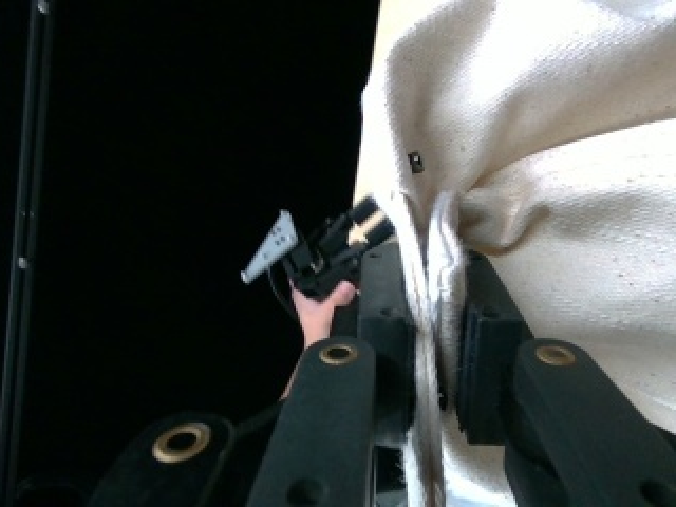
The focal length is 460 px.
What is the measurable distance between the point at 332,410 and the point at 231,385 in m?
1.36

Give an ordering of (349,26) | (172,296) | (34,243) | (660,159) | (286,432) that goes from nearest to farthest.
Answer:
1. (286,432)
2. (660,159)
3. (34,243)
4. (172,296)
5. (349,26)

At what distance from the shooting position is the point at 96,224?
43.05 inches

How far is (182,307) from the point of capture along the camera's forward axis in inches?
48.23

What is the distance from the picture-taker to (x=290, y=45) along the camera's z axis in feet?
4.20

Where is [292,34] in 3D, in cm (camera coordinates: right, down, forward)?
(-12.2, -60.4, 128.0)

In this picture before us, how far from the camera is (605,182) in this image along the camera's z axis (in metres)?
0.13

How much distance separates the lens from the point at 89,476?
3.909 ft

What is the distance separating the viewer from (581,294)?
13.7 cm

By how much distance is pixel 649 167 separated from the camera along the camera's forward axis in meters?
0.12

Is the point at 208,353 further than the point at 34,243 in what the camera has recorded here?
Yes

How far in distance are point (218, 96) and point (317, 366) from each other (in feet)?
4.06

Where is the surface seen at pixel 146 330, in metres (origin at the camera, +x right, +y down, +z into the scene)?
(-0.472, 0.192, 1.191)

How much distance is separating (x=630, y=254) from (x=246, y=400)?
1.36 metres

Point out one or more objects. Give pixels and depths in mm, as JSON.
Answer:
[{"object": "cream cloth", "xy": [613, 178], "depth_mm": 125}]

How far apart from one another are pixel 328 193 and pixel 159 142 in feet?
1.55

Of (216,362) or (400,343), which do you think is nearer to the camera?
(400,343)

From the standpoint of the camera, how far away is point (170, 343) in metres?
1.23
